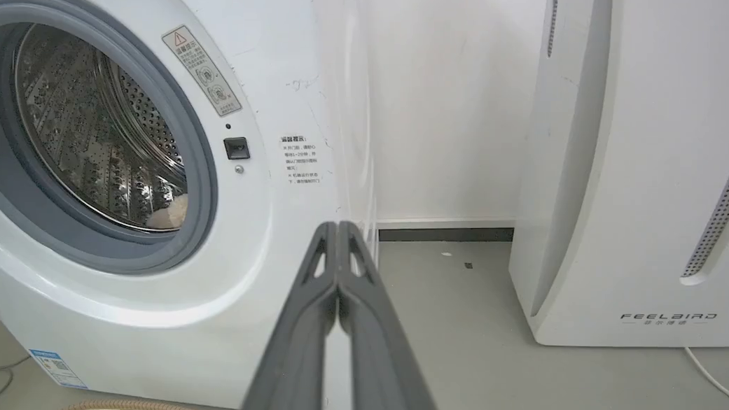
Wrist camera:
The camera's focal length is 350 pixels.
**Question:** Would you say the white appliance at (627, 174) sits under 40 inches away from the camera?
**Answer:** yes

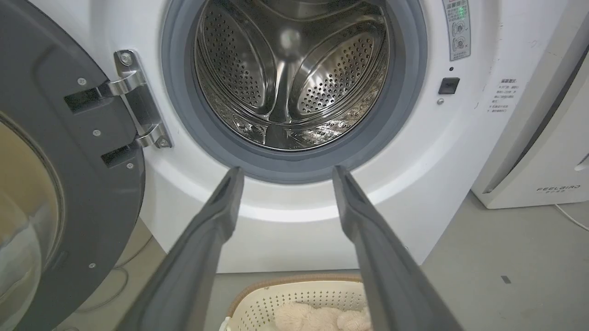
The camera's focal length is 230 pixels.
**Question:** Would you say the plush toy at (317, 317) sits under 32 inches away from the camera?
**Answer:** yes

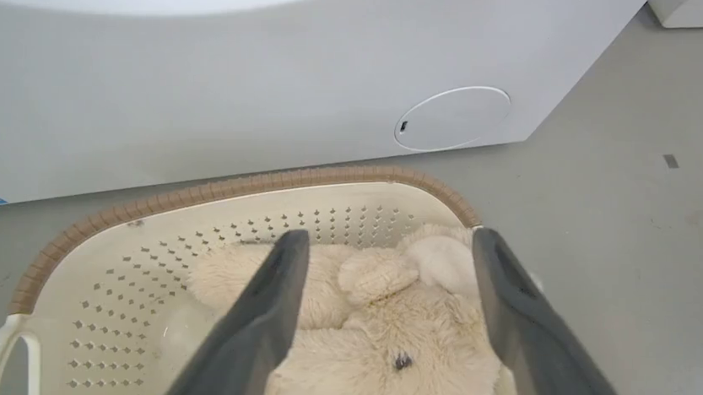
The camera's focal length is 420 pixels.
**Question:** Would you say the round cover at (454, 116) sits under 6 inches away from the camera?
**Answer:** no

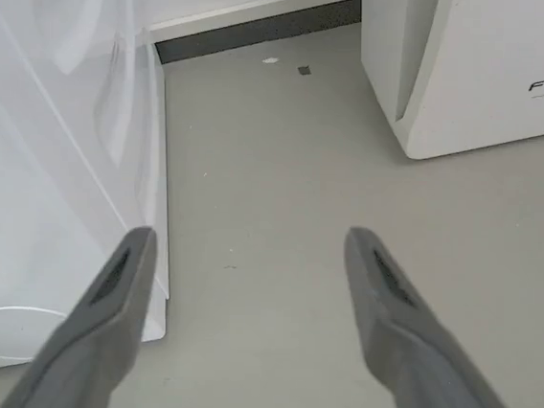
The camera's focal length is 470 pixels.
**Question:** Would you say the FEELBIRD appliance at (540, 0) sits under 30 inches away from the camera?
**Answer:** yes

